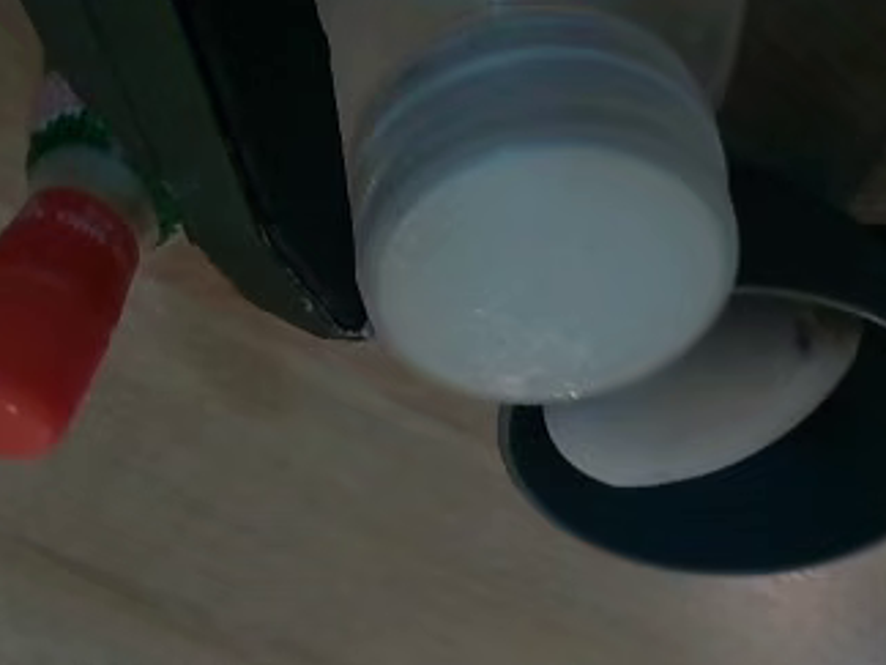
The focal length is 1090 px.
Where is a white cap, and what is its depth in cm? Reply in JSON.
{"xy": [548, 239], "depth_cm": 10.3}
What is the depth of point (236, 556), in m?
0.41
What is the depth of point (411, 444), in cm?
34.3
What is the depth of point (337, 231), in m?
0.10
